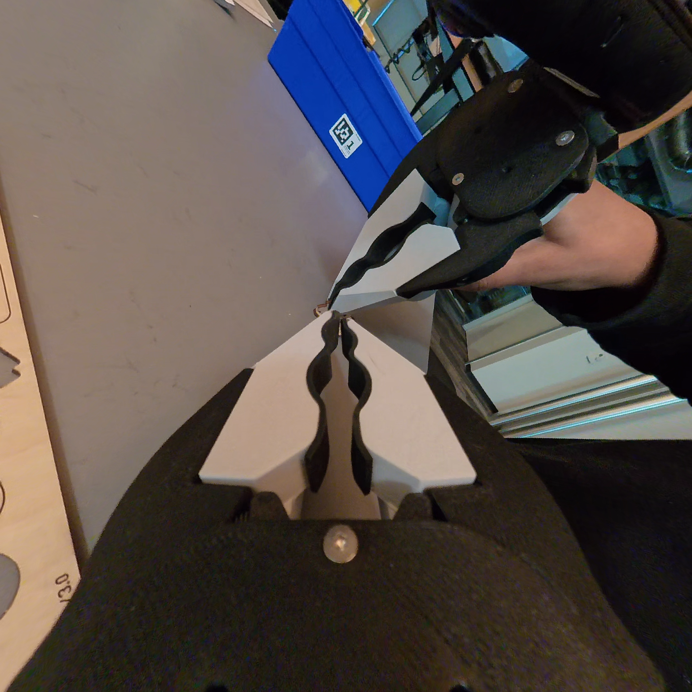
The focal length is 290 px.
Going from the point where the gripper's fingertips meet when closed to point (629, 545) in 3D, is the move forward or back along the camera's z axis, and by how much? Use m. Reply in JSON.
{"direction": "forward", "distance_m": 0.033}

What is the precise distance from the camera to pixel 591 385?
2686 mm

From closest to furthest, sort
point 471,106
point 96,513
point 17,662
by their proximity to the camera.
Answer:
point 17,662, point 96,513, point 471,106

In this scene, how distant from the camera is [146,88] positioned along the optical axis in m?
0.181

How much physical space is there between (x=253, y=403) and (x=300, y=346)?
30 millimetres

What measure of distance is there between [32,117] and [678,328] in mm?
338

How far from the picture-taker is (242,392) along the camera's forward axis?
0.287 ft

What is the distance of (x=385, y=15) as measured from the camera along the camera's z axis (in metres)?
4.892

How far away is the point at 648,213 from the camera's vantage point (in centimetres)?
15.0

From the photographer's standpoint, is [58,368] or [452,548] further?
[58,368]

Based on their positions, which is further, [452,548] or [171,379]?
[171,379]

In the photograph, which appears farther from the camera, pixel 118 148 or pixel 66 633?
pixel 118 148

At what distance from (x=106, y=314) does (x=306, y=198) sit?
0.753ft

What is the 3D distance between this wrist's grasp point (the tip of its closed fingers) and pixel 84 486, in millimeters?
117

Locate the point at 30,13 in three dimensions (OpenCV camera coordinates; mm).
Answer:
(-153, -162, 141)

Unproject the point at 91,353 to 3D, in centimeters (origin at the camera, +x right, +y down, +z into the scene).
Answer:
(-9.0, 0.3, 10.3)

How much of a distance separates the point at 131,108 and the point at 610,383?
134.20 inches

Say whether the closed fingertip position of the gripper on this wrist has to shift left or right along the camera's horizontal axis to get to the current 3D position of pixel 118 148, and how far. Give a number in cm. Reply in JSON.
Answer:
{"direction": "left", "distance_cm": 11.5}

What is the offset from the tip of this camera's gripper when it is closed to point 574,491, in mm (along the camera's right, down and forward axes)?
(177, 127, 72)

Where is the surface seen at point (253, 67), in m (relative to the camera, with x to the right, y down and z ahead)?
(-0.104, -0.313, 0.326)

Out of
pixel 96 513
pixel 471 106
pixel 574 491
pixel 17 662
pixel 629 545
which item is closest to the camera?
pixel 17 662

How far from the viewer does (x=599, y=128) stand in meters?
0.110

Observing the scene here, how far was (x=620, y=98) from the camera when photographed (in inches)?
4.02

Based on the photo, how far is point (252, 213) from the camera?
212 millimetres

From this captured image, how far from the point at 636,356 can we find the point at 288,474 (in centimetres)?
25.9

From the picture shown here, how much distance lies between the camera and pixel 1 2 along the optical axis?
0.433ft

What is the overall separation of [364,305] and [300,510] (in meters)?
0.121
